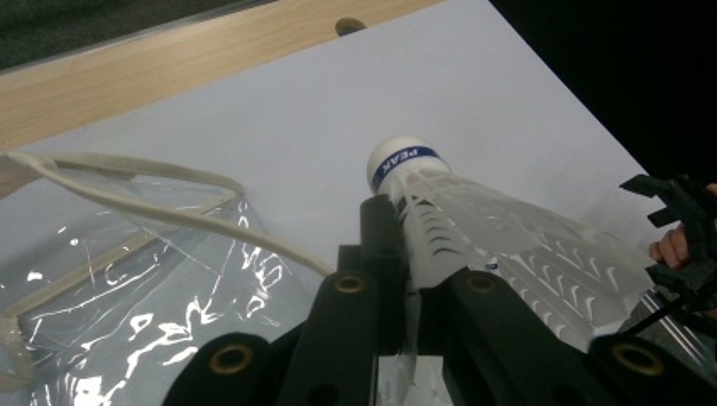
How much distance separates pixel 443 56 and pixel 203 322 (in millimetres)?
453

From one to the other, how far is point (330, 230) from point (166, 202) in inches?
6.25

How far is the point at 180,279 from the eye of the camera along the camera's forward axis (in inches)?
12.78

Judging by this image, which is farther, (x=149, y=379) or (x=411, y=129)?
(x=411, y=129)

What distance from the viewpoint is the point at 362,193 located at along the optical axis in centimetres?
40.7

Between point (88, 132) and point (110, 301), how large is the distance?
166 millimetres

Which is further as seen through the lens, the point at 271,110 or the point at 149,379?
the point at 271,110

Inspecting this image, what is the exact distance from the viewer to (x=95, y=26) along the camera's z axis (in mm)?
1118

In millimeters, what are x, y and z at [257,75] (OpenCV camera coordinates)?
(-117, -148, 424)

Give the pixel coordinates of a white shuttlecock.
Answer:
[474,229]

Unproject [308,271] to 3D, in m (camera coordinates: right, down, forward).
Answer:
(-0.049, 0.067, 0.360)

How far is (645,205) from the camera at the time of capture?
0.52 meters

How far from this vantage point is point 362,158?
423mm

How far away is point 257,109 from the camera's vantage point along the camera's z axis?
40.9cm

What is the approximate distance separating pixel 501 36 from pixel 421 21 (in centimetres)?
13.6

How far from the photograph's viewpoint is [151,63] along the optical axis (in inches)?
16.37

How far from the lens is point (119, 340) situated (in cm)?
29.6
